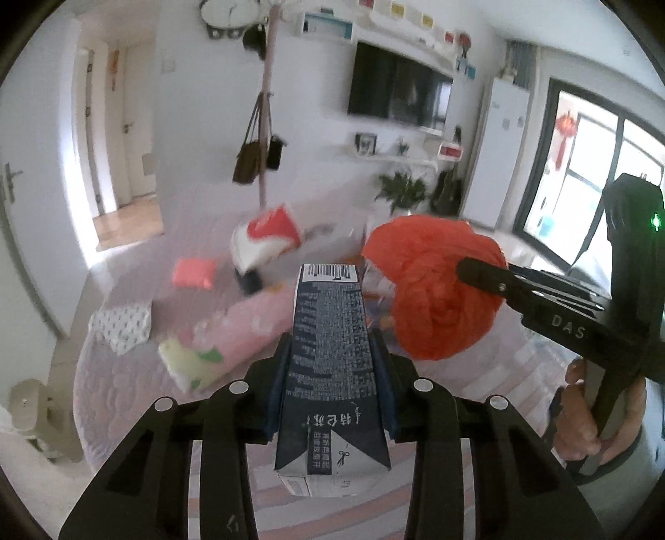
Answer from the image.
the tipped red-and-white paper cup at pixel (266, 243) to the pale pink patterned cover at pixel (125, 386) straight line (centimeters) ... 20.8
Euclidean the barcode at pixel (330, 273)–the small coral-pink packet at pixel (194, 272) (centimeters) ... 20.4
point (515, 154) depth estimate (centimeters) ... 193.9
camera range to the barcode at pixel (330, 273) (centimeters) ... 15.8
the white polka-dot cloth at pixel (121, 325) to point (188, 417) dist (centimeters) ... 22.5
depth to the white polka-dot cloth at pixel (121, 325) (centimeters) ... 20.1
